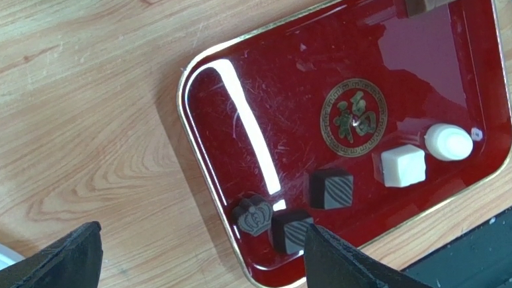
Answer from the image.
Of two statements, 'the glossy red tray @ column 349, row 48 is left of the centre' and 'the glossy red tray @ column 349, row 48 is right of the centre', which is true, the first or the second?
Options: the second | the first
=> the second
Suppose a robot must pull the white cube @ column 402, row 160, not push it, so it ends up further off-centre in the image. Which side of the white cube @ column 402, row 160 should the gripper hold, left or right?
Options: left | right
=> right
